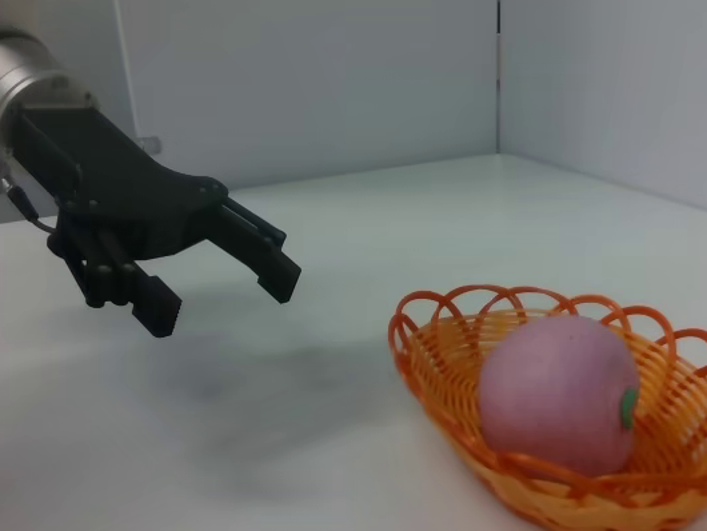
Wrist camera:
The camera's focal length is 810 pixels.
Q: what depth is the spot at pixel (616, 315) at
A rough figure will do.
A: around 37 centimetres
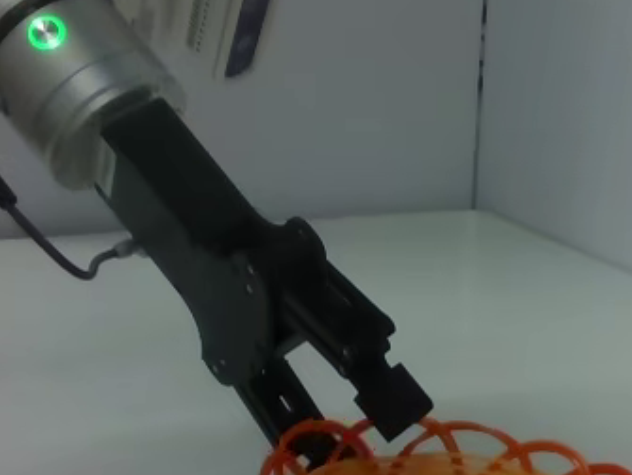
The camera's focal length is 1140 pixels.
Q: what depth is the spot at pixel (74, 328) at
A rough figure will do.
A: around 62 centimetres
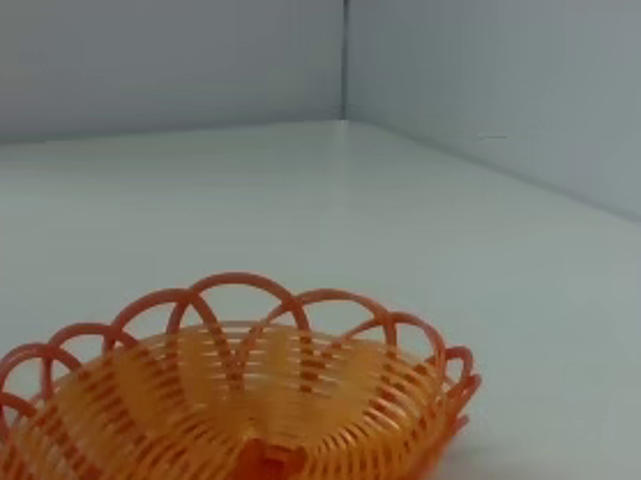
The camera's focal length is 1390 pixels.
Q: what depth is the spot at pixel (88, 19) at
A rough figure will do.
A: around 88 centimetres
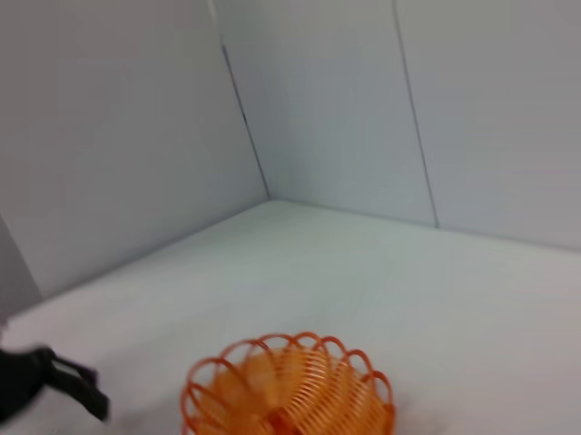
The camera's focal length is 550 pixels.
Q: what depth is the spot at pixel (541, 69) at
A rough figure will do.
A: around 46 centimetres
